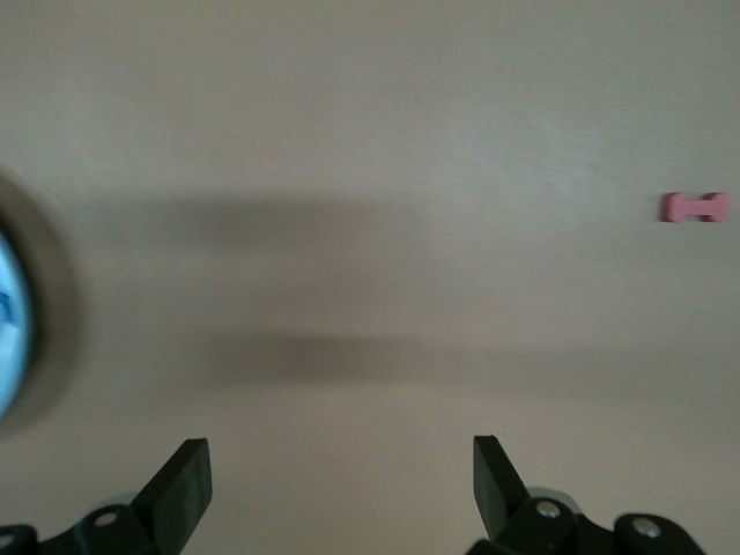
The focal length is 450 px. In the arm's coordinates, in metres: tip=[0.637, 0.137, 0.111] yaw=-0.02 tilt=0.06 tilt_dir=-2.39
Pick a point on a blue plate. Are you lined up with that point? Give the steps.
Blue plate: at (16, 317)
Going straight down, the gripper lands at: (361, 346)
Offset right in the picture ≈ -0.201 m
Offset up in the picture ≈ 0.024 m
Picture right, in the arm's axes = (cos(yaw), sin(yaw)) = (cos(-0.02), sin(-0.02)) = (1.000, -0.020)
Picture up, in the arm's axes = (-sin(yaw), cos(yaw)) = (0.020, 1.000)
Move = offset right × picture right + offset up × picture up = -0.201 × (1.000, -0.020) + 0.024 × (0.020, 1.000) = (-0.201, 0.028) m
New position = tip + move = (0.637, 0.137) + (-0.201, 0.028) = (0.436, 0.165) m
Length of the move = √((-0.201)² + 0.028²) = 0.203 m
Lined up (within 0.02 m)? 0.203 ≥ 0.02, so no
